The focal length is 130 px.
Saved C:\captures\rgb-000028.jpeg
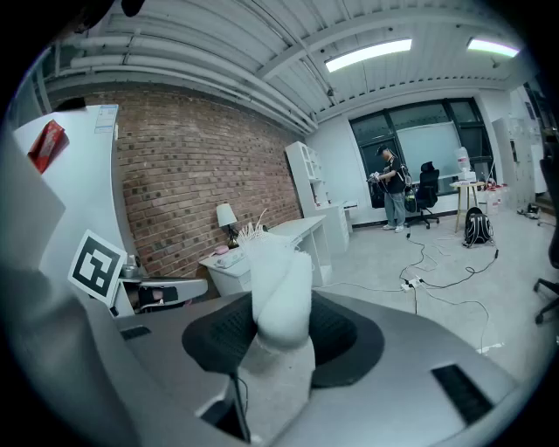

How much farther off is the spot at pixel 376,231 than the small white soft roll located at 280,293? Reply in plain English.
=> The spot at pixel 376,231 is 2.40 m farther back.
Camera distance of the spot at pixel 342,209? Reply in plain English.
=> The spot at pixel 342,209 sits about 2.21 m away.
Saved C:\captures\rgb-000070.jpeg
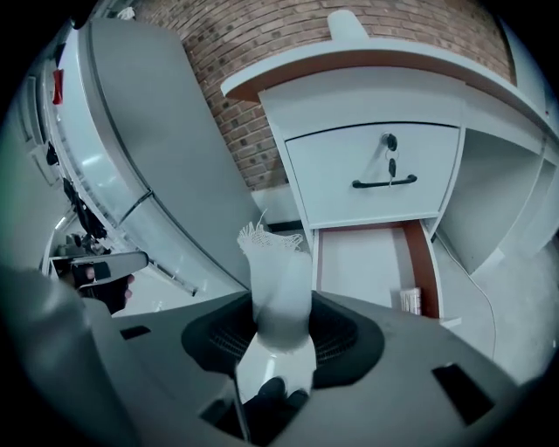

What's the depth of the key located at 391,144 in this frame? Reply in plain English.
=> 0.15 m.
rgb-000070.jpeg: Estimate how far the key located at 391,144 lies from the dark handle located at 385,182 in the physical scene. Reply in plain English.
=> Estimated: 0.06 m.
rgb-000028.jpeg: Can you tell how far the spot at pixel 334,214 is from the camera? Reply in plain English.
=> Roughly 2.10 m.
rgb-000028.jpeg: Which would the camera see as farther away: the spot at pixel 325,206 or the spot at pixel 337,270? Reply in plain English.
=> The spot at pixel 325,206 is further away.
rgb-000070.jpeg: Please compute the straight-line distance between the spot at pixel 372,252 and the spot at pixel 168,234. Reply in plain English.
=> I get 0.66 m.
